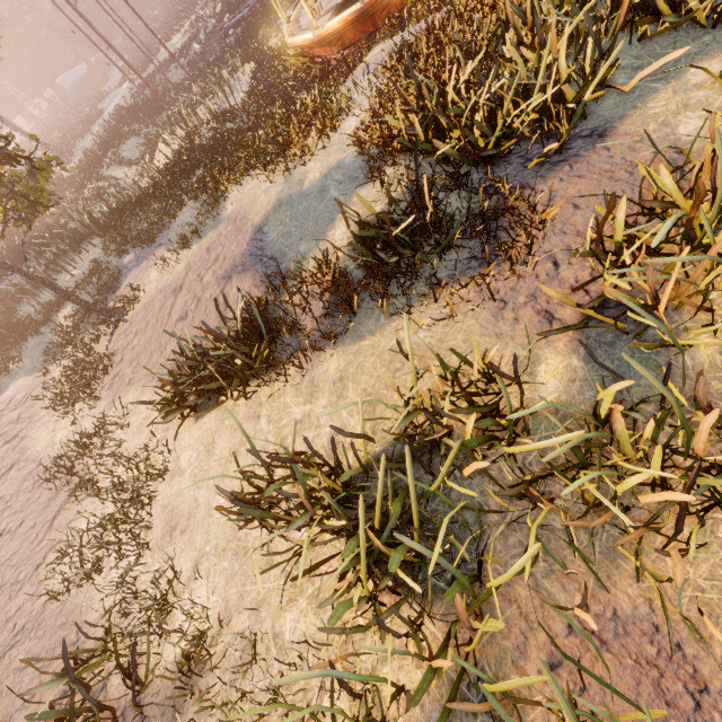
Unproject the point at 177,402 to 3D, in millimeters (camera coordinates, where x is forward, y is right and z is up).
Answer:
(6648, -3376, -758)

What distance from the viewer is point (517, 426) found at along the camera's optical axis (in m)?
3.77

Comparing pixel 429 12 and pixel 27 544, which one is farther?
pixel 429 12

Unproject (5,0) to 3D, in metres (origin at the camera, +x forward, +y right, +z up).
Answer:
(55.66, -54.87, 55.57)

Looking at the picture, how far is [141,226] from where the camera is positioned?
1335cm

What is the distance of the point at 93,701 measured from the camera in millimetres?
4000

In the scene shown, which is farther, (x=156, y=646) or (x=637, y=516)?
(x=156, y=646)

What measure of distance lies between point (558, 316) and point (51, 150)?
47.2 m

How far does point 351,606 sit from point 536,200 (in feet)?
16.6

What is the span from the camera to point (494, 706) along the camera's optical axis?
240 centimetres

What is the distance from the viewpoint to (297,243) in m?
7.51

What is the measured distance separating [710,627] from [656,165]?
15.0 ft

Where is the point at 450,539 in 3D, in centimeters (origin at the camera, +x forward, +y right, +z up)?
(338, 84, -167)

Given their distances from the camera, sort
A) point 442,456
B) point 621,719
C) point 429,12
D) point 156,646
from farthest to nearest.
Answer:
point 429,12, point 156,646, point 442,456, point 621,719

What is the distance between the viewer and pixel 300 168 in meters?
8.88

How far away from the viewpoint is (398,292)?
17.9 feet

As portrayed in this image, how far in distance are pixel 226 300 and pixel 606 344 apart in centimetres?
620

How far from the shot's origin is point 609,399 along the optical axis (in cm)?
295

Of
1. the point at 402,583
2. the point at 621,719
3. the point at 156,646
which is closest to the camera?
the point at 621,719

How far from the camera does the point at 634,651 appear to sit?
104 inches

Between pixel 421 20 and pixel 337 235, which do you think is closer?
pixel 337 235

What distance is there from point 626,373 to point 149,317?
34.4 ft

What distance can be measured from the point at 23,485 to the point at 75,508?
92.5 inches
